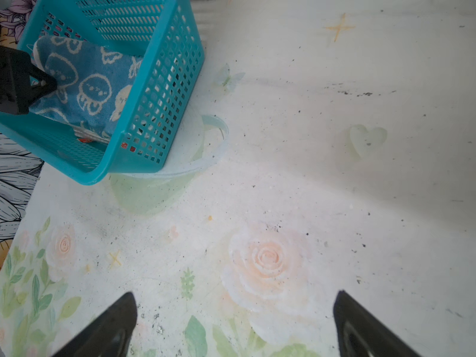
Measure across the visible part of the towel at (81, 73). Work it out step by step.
Real size ≈ 13.2 cm
Edge pixels: (67, 123), (90, 43)
Size in the image = √((90 - 67)² + (123 - 43)²) = 83 px
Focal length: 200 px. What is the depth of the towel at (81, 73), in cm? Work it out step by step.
Depth = focal length × real size / size in the image = 200 × 13.2 / 83 = 31.8 cm
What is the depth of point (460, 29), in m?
0.194
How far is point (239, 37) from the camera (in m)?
0.297
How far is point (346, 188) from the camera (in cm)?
20.8
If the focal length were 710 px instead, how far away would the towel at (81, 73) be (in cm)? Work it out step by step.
Depth = focal length × real size / size in the image = 710 × 13.2 / 83 = 112.9 cm
